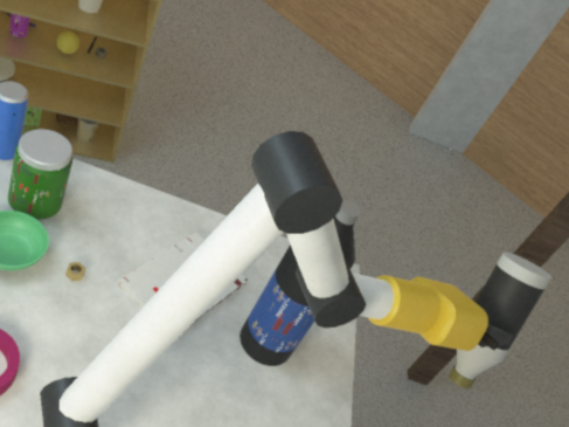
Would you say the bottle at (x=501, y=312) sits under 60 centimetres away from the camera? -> Nope.
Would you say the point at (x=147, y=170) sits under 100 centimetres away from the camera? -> Nope.
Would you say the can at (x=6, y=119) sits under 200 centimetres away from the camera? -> Yep.
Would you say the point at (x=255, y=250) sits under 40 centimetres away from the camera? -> Nope.
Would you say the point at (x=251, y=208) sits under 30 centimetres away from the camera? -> Nope.
